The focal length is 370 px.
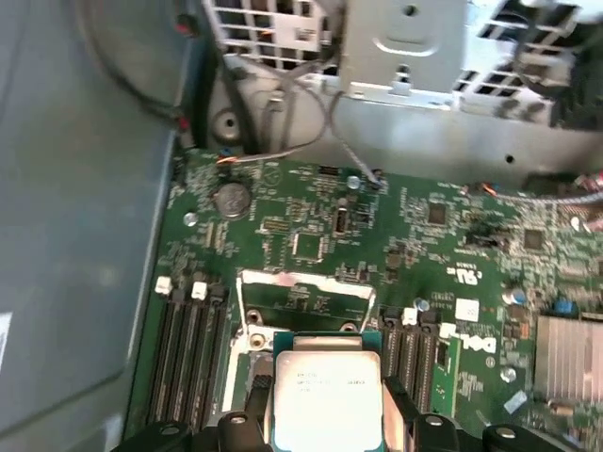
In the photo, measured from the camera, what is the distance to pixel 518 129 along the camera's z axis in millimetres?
244

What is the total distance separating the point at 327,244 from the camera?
0.22m

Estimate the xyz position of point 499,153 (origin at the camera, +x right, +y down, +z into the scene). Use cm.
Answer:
(12.9, -5.0, 24.2)

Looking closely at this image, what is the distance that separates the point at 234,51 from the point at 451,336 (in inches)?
8.23

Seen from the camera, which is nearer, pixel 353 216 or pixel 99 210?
pixel 99 210

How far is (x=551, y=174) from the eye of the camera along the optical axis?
23.9cm

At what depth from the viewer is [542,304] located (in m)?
0.21

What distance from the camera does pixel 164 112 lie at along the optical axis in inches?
7.25

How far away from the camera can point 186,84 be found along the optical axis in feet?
0.78

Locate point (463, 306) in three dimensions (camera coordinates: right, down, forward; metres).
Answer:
(0.094, 0.044, 0.215)

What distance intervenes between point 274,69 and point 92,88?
127 millimetres

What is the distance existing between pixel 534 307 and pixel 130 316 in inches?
9.07

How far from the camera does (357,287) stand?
215mm

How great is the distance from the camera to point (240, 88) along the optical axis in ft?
0.84

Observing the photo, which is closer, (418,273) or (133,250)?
(133,250)

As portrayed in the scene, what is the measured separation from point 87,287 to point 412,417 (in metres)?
0.14

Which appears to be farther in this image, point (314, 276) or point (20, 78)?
point (314, 276)

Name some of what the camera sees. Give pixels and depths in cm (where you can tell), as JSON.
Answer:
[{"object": "cpu cover", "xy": [301, 277]}, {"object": "held cpu", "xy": [325, 391], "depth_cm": 14.6}, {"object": "finned heat sink", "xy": [570, 353], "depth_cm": 20.0}, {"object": "green motherboard", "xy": [424, 226], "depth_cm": 22.2}]
